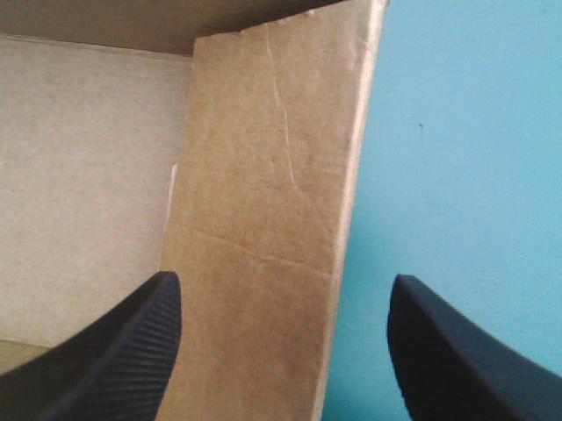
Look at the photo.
Measured from the camera, the surface at (445,282) is 9.2in away.
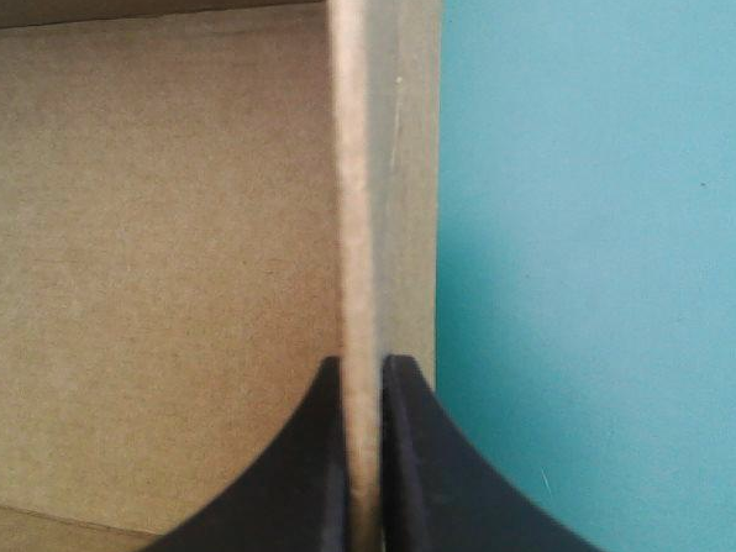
Measured from the camera, the surface at (656,178) is 11.6in away.
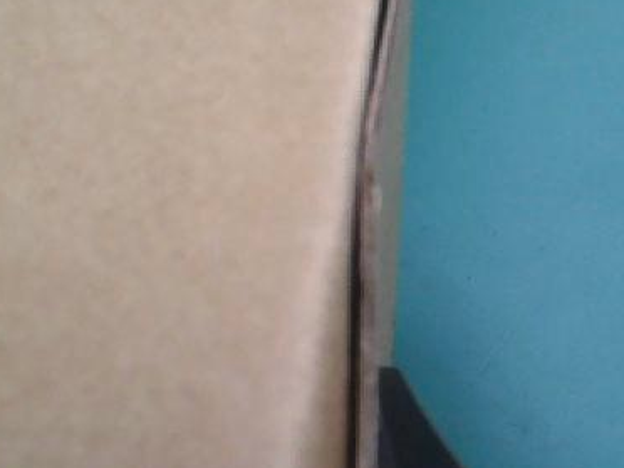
Measured from the camera, the surface at (581,280) is 9.9in away.
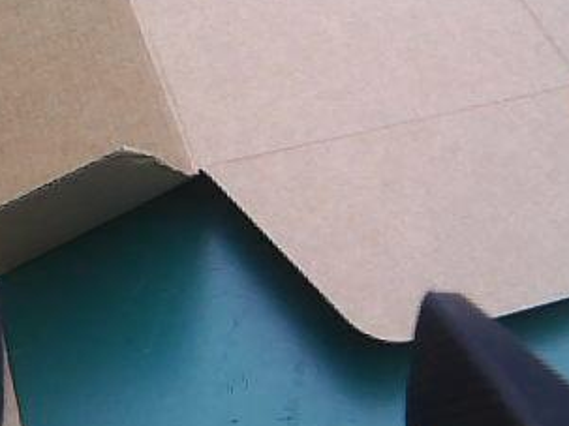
Measured from the camera, the surface at (6,254) is 14.0in away.
